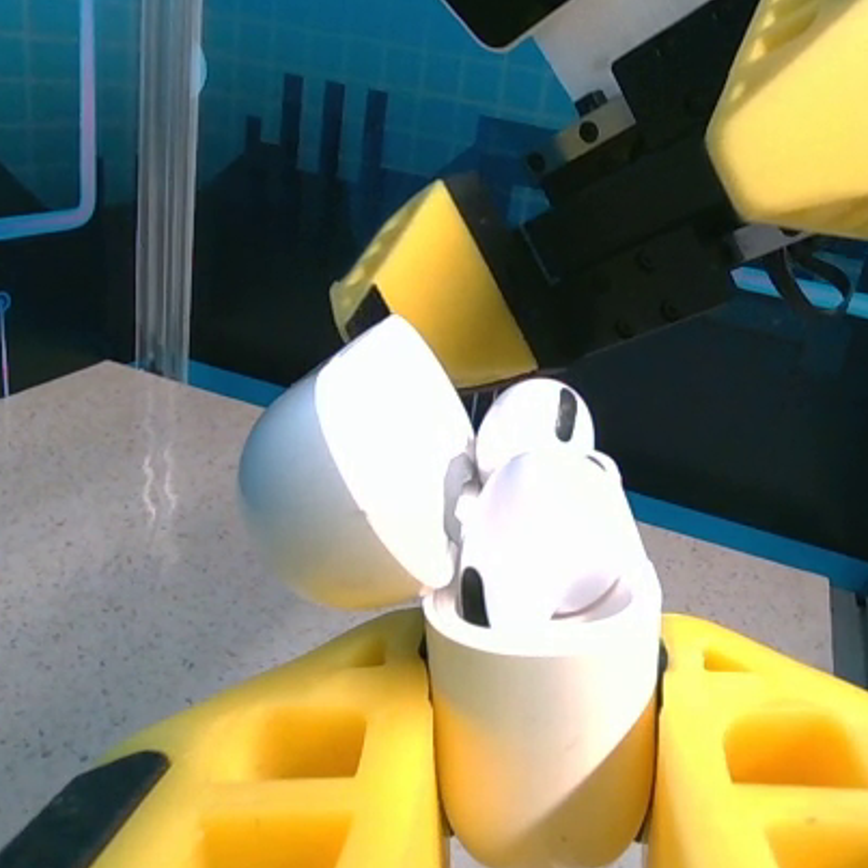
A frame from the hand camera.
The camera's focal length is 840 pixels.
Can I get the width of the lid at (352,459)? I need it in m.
About 0.022 meters across.
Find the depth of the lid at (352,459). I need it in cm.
That's 6.8 centimeters.
